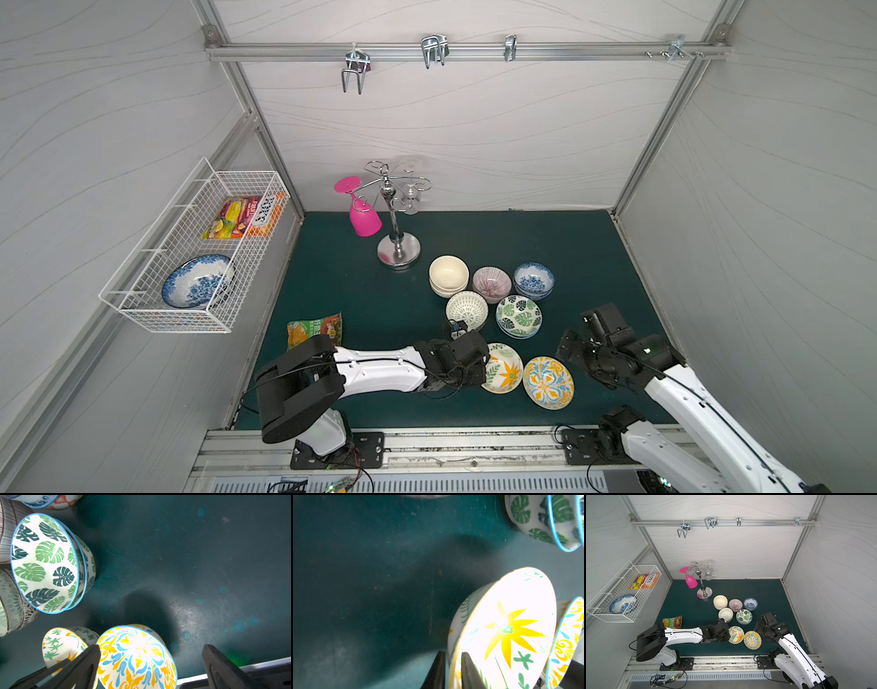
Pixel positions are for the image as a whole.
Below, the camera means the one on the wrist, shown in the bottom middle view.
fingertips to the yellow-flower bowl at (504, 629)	3 inches
